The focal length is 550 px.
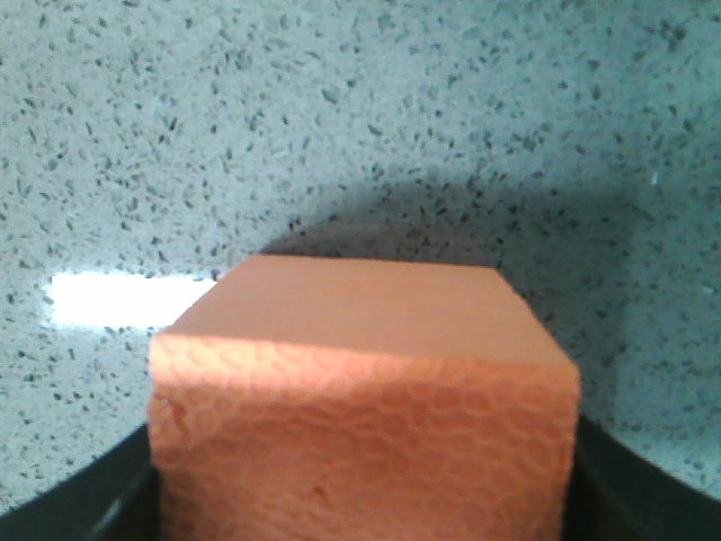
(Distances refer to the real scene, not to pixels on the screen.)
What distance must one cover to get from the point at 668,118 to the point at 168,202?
0.392 ft

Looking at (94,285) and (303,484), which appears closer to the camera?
(303,484)

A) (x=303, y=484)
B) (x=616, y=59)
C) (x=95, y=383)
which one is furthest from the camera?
(x=95, y=383)

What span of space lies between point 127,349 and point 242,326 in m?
0.080

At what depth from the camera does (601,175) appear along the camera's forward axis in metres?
0.130

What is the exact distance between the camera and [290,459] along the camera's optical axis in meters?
0.078

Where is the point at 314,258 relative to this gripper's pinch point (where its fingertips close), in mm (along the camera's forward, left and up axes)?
(16, 13, 32)

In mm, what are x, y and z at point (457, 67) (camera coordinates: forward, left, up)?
(128, -23, 44)

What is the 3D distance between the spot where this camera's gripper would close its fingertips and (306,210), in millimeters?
50

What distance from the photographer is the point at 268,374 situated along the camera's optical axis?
0.076 m

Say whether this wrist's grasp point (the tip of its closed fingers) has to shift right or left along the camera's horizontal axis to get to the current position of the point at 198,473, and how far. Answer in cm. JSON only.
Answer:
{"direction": "left", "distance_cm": 2.5}

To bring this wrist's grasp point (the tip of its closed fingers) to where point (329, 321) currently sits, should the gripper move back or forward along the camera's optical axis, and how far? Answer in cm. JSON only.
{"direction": "back", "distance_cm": 3.1}

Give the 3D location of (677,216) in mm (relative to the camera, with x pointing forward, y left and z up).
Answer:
(130, -75, 9)

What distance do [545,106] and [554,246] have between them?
0.107ft

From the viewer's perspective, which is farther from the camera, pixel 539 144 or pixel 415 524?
pixel 539 144

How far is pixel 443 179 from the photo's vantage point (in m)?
0.133

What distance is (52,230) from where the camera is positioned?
0.468 feet

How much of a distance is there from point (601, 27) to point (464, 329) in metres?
0.082

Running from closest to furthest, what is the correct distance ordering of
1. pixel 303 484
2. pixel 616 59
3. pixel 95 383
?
pixel 303 484 → pixel 616 59 → pixel 95 383

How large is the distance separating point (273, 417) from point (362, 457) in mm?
13

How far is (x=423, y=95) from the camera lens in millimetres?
130

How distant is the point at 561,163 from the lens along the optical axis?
5.12 inches

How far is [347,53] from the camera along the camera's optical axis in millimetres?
129

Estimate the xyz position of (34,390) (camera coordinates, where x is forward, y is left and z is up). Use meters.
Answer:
(0.151, 0.087, -0.036)

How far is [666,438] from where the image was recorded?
0.140 m

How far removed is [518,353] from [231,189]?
8.6cm

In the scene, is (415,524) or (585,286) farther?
(585,286)
